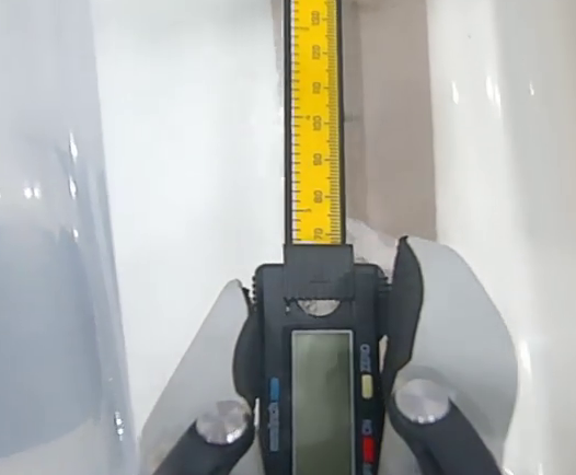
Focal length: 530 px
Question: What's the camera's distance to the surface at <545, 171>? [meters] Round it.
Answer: Approx. 0.19m.

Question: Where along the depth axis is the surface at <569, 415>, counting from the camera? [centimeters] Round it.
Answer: Approx. 19cm.

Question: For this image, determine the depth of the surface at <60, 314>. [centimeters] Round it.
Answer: Approx. 21cm.

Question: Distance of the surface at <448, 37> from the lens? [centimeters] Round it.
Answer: Approx. 20cm.

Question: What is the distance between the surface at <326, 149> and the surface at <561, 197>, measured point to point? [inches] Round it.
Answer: Approx. 5in.

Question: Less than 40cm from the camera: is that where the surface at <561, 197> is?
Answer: Yes.

